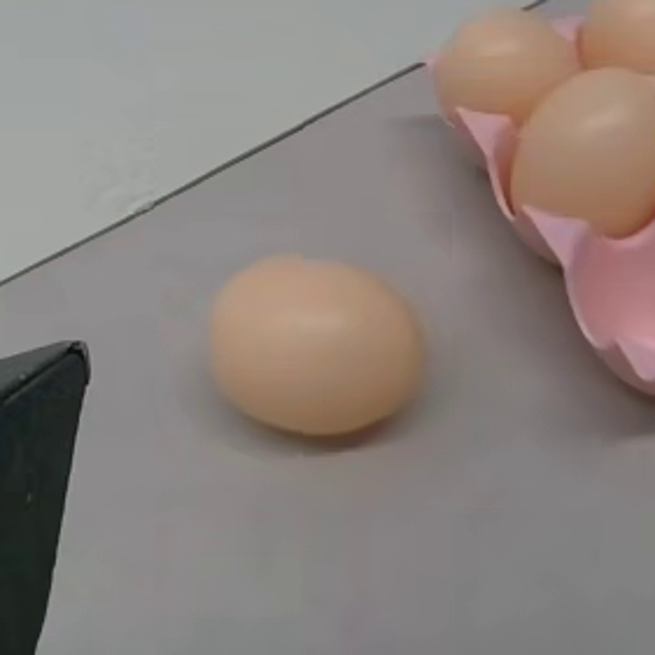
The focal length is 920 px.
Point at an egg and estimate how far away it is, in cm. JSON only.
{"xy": [315, 348], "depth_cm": 18.8}
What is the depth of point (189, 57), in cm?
33.3
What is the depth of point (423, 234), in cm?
25.6
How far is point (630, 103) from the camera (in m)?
0.221
